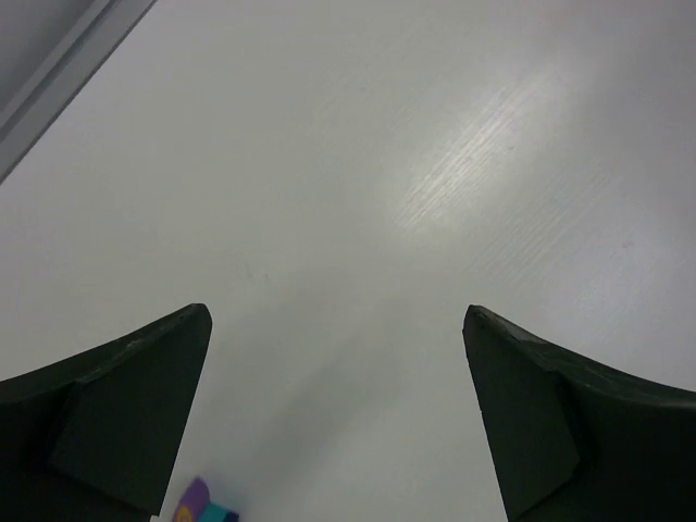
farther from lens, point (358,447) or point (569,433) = Point (358,447).
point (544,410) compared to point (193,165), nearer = Point (544,410).
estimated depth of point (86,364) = 91 mm.
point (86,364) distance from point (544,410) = 98 mm.
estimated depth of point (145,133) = 362 mm.
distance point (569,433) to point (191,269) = 337 mm.
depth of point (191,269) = 363 mm.
